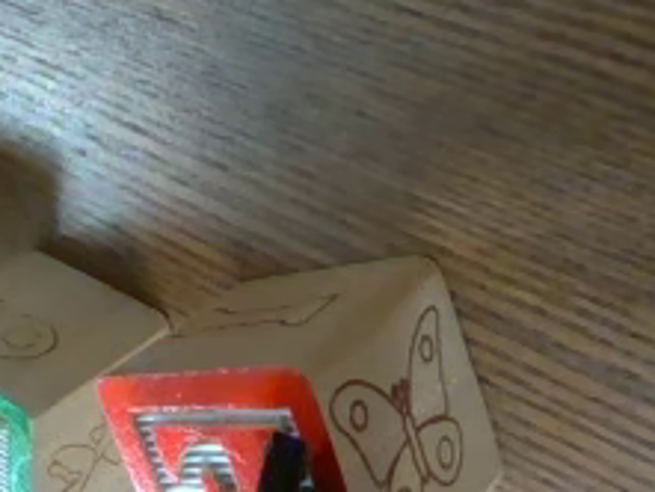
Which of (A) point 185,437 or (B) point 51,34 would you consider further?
(B) point 51,34

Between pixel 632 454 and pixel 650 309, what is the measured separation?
1.8 centimetres

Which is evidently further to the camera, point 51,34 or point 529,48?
point 51,34

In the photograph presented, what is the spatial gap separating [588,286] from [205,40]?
0.177 feet

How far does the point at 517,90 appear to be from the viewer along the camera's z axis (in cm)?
10.5

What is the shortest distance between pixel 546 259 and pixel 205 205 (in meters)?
0.046

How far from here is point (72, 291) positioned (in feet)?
0.470

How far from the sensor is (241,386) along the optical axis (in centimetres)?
10.0

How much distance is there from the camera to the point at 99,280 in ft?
0.485

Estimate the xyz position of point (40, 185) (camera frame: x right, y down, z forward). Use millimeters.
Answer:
(-45, -10, 147)

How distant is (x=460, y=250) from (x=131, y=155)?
49 mm

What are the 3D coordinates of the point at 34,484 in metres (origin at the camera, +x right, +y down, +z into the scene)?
(-0.039, 0.032, 0.124)

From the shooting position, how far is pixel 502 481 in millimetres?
125

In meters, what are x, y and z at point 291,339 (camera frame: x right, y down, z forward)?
(-0.004, 0.010, 0.104)

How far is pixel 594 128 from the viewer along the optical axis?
0.103 meters

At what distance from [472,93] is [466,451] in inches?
1.62

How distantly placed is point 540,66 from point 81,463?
3.10 inches

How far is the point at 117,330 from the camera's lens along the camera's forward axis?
0.453ft

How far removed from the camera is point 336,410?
0.098m

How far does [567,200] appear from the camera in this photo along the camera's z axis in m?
0.107
